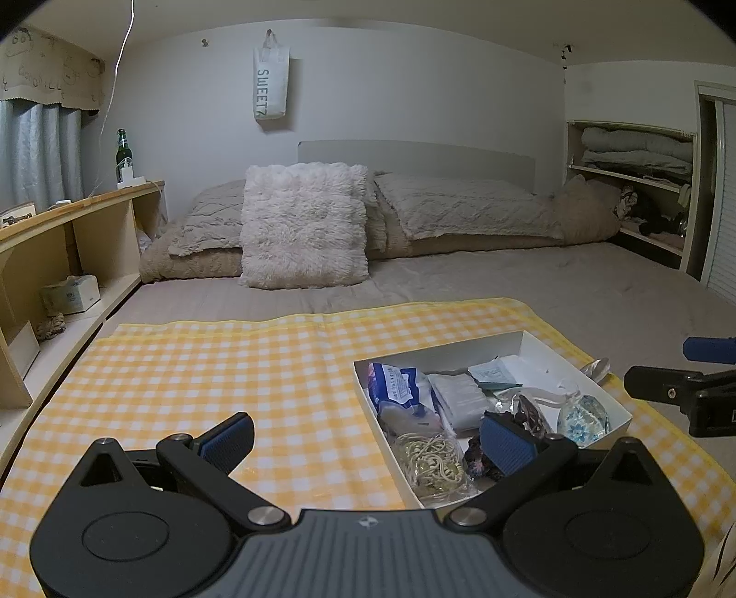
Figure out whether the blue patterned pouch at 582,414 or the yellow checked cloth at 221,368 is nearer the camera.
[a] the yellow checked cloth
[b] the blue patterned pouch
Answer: [b]
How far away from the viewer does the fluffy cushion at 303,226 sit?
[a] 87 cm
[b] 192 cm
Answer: [a]
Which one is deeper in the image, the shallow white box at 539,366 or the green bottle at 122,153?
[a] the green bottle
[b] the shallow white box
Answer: [a]
